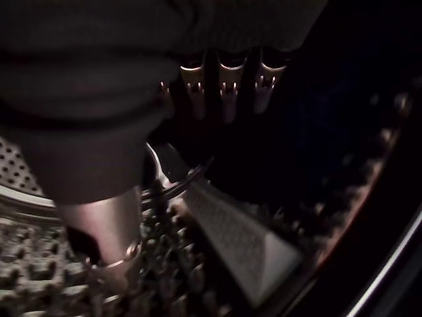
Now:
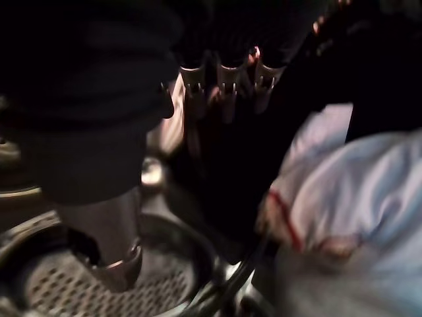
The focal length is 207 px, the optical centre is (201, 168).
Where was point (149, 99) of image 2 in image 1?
on the gripper
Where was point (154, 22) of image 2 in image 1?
on the gripper
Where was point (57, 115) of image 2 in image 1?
on the gripper
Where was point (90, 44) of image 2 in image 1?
on the gripper
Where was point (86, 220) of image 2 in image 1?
on the gripper
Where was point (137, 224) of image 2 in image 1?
on the gripper
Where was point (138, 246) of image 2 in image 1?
on the gripper
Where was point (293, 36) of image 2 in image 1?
on the gripper
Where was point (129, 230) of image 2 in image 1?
on the gripper
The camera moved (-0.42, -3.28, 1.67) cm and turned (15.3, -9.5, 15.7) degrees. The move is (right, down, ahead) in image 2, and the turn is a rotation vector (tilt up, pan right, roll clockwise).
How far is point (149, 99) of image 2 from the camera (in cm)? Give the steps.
In image 1: it moves with the camera, so can't triangulate
Estimated depth ≈ 5.6 cm
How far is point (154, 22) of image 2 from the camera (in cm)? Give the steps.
In image 1: it moves with the camera, so can't triangulate
Estimated depth ≈ 4.5 cm
